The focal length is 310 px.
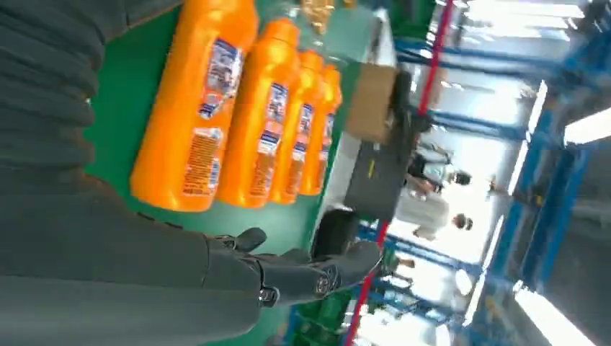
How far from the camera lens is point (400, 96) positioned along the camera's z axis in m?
0.92

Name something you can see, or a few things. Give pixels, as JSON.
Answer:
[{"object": "labels", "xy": [217, 65]}]
